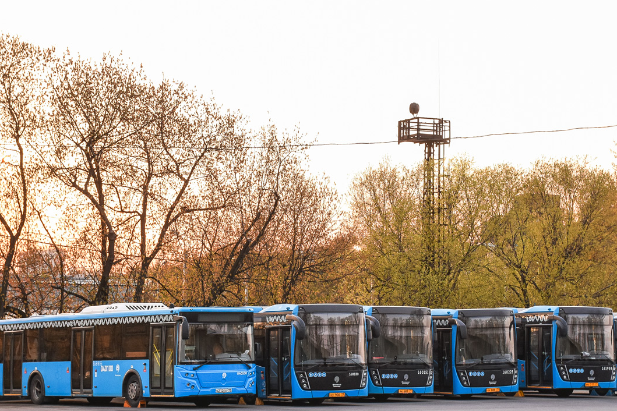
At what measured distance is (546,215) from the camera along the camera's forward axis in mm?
57116

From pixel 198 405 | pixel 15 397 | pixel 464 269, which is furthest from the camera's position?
pixel 464 269

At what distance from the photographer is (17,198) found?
38.3 meters

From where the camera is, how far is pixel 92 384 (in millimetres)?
31484

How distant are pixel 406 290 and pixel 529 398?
22149 mm

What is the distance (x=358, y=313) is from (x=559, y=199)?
29.9 m

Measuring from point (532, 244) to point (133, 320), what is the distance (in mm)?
32091

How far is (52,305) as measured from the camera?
129ft

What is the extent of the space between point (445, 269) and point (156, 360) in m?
29.5

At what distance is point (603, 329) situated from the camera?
115ft

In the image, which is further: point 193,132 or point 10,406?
point 193,132

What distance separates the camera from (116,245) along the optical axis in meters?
39.7

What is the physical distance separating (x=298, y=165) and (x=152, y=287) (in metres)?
8.44

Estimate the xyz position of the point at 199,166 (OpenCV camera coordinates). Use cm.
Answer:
(-431, -156, 4116)

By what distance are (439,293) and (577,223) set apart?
8.62m

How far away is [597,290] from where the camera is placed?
55458 millimetres

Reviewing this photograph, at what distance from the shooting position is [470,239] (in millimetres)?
57756

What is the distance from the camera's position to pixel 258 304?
43.8 m

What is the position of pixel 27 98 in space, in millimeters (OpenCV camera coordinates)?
(-10452, -4002, 39025)

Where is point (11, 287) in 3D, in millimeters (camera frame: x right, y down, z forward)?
(-11016, 3042, 38814)

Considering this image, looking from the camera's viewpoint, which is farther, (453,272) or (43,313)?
(453,272)

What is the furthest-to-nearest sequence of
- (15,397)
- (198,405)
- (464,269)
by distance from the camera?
(464,269) > (15,397) > (198,405)

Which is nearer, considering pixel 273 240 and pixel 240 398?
pixel 240 398
